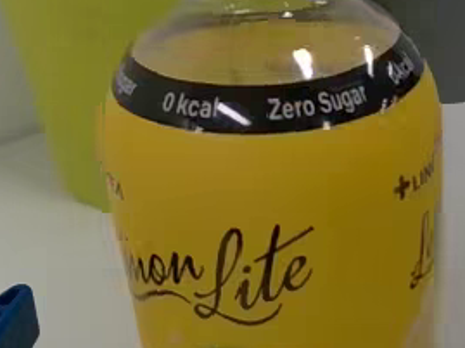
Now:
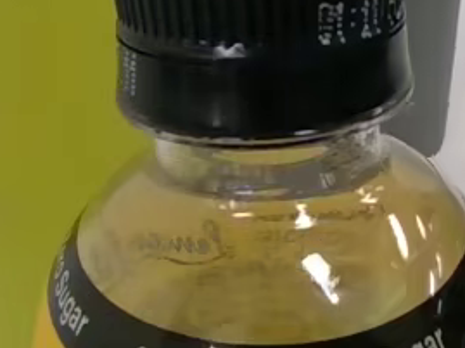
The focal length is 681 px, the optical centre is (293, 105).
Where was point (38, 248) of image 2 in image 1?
hidden
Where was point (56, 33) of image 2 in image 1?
out of view
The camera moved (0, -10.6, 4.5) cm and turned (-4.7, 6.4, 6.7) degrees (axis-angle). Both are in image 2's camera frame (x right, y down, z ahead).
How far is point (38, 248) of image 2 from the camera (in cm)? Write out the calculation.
In image 1: hidden, so can't triangulate
Depth by eye ≈ 27.0 cm
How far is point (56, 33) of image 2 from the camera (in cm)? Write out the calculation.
In image 1: out of view, so can't triangulate
Depth by eye ≈ 22.9 cm
